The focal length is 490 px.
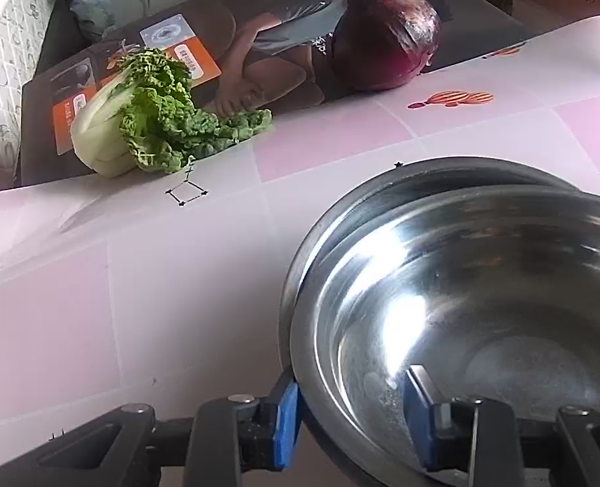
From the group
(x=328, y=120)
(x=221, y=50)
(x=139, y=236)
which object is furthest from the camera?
(x=221, y=50)

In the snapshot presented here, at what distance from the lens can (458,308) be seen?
171 millimetres

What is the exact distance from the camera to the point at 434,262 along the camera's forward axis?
174mm

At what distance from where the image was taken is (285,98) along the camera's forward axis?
431 millimetres

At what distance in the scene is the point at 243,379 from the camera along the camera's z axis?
23.2 centimetres

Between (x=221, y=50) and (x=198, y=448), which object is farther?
(x=221, y=50)

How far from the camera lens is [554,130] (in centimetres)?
29.1

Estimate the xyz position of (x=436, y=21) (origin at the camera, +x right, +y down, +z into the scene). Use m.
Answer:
(0.110, -0.188, 0.369)

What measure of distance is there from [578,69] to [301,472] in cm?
36.2

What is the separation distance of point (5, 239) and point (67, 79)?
0.282 metres

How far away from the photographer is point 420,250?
174 millimetres

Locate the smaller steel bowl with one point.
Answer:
[415, 185]

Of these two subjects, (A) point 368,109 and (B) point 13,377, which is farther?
(A) point 368,109

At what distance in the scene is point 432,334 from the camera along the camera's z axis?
0.545 feet

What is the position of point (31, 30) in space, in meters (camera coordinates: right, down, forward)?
(-0.613, -0.476, 0.898)

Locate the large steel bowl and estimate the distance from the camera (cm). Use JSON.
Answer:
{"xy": [533, 334], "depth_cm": 16.5}

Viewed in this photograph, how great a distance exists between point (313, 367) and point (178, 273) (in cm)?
16.2

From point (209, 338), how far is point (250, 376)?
3.2 centimetres

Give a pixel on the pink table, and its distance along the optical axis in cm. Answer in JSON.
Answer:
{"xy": [103, 302], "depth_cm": 27.3}

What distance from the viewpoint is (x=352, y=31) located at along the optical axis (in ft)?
1.218
